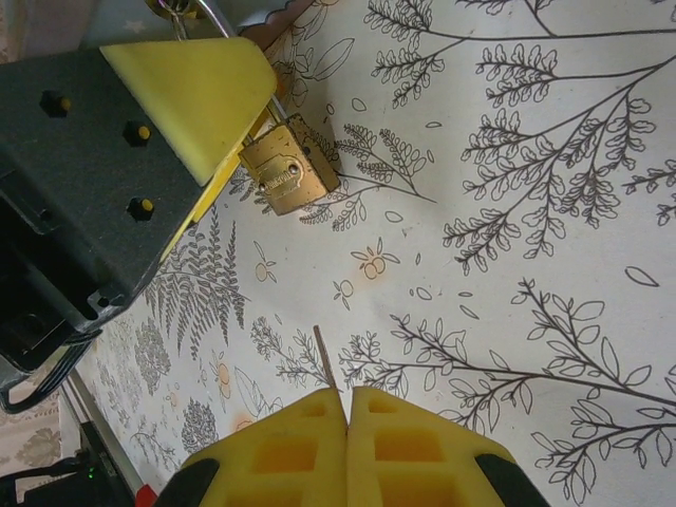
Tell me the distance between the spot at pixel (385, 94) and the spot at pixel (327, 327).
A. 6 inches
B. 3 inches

B

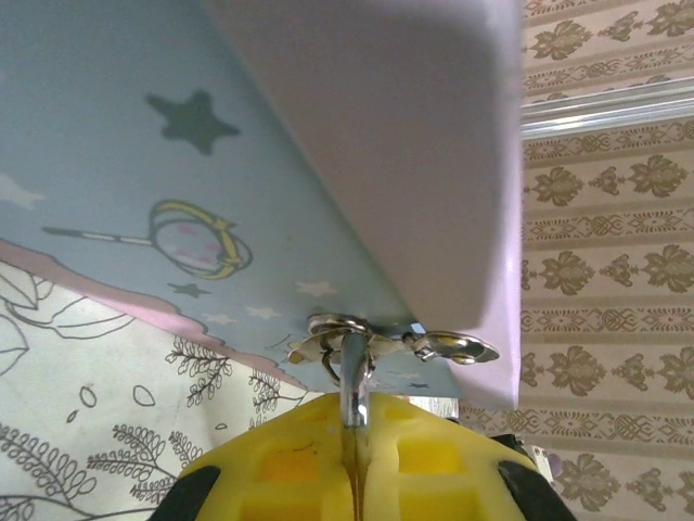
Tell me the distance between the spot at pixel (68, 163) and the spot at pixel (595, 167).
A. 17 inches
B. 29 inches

B

